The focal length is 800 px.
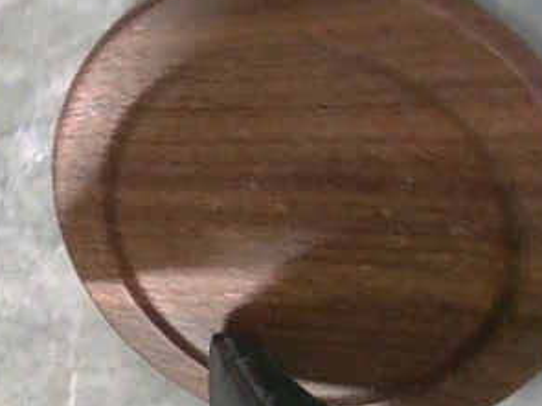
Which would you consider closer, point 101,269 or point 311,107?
point 311,107

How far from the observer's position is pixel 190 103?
128mm

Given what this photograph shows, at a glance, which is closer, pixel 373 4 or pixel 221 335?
pixel 373 4

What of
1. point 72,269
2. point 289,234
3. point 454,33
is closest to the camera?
point 454,33

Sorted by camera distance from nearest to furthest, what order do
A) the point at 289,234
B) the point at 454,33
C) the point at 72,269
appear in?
the point at 454,33 < the point at 289,234 < the point at 72,269

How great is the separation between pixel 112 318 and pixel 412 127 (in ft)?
0.23

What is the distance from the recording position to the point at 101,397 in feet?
0.58

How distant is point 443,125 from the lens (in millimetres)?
119

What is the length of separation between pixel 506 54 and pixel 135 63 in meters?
0.05

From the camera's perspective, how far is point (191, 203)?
137mm

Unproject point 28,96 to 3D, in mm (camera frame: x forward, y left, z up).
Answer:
(144, 45, 20)

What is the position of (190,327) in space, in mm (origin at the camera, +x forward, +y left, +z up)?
(150, 16, -24)

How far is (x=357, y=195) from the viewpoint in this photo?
0.419 ft

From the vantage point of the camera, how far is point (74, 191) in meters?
0.14

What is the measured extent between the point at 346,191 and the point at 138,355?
6.6cm

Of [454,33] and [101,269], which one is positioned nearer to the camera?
[454,33]

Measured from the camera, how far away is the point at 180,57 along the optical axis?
0.409 feet

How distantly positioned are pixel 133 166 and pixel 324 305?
4.0 cm

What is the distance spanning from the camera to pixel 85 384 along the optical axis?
17.8 centimetres

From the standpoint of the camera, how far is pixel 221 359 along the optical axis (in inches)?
5.02

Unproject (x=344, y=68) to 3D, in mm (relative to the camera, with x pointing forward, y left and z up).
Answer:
(119, -10, 19)

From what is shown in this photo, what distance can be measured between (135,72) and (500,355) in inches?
2.89

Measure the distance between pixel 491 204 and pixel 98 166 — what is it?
64mm
